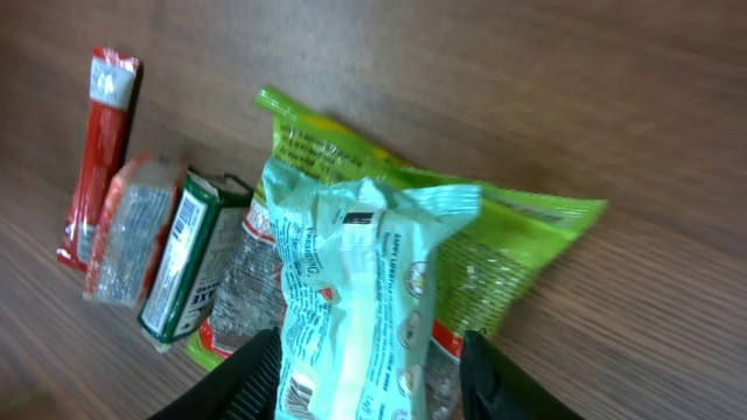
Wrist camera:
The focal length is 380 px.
The gripper must shift which way to line up with the green packet at (216, 196), left or right?
=> left
Distance the end effector must still advance to draw even with the green packet at (216, 196)? No need to be exact.
=> about 10 cm
